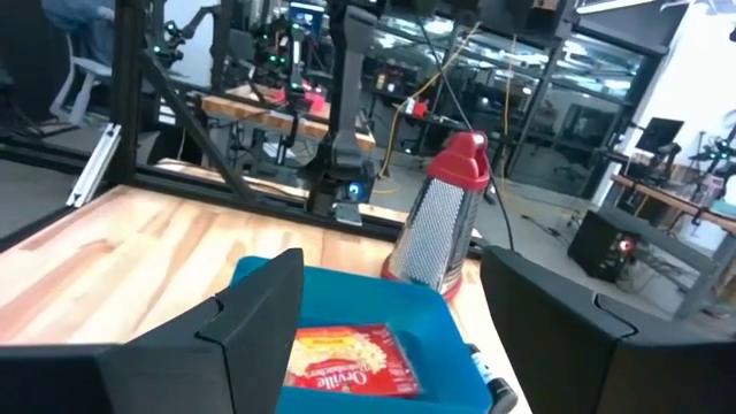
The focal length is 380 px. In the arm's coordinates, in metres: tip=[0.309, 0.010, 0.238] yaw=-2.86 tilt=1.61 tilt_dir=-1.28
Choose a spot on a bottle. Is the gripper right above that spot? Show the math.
Bottle: at (504, 396)
Spot straight below the gripper: below the picture
Offset right in the picture ≈ 0.188 m
Offset up in the picture ≈ 0.211 m
Picture right, in the arm's axes = (cos(yaw), sin(yaw)) = (cos(-2.86), sin(-2.86)) = (-0.961, -0.278)
Picture up, in the arm's axes = (-sin(yaw), cos(yaw)) = (0.278, -0.961)
Move = offset right × picture right + offset up × picture up = 0.188 × (-0.961, -0.278) + 0.211 × (0.278, -0.961) = (-0.122, -0.255) m
Goal = tip + move = (0.309, 0.010) + (-0.122, -0.255) = (0.187, -0.245) m
Length of the move = √((-0.122)² + (-0.255)²) = 0.283 m
Lined up (within 0.02 m)? 0.283 ≥ 0.02, so no
